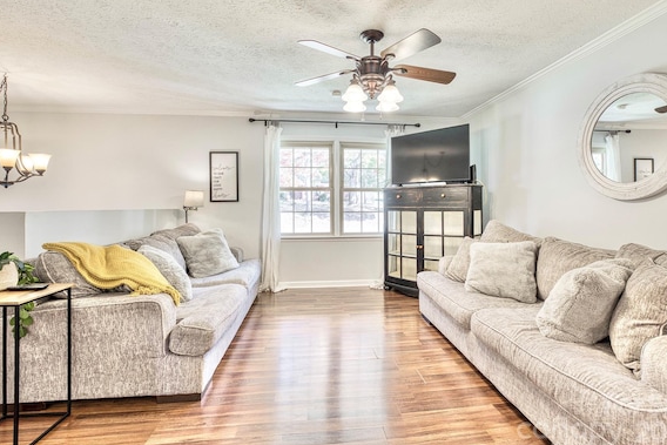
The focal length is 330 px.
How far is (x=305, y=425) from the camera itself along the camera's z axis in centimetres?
181

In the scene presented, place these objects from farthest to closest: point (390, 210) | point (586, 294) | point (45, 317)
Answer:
1. point (390, 210)
2. point (45, 317)
3. point (586, 294)

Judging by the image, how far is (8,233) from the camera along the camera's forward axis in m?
2.34

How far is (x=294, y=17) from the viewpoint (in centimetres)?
222

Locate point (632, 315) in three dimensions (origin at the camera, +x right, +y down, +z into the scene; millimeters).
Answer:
(1374, 425, 1486)

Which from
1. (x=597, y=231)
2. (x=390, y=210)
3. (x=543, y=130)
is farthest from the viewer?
(x=390, y=210)

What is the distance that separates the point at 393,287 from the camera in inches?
177

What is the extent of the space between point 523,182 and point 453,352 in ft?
6.69

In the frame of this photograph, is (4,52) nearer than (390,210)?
Yes

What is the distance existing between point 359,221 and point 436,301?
7.50 ft

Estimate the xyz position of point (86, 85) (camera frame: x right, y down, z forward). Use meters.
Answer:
(-2.60, -1.46, 3.62)

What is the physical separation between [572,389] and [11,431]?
2.71 m

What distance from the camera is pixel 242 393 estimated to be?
83.9 inches

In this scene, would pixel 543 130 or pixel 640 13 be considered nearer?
pixel 640 13

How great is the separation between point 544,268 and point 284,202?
340 centimetres

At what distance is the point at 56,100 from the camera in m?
4.15

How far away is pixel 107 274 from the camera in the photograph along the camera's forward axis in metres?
2.11

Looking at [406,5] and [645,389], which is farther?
[406,5]

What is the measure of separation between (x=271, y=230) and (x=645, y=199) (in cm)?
385

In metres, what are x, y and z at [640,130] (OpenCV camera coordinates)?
(2.09, -0.62, 2.15)

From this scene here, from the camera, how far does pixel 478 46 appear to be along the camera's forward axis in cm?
261

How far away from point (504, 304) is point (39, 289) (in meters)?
2.78

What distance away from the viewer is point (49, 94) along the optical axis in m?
3.93
